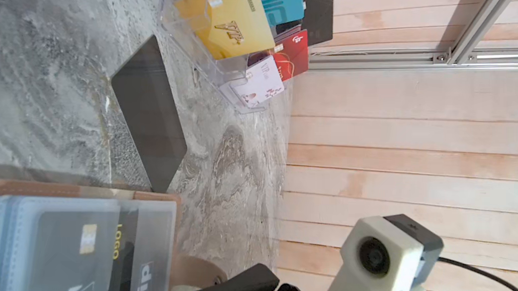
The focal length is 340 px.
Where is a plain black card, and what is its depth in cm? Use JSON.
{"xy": [141, 82], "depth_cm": 19.2}
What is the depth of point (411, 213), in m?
0.799
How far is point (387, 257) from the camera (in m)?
0.179
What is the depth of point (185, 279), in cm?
24.3
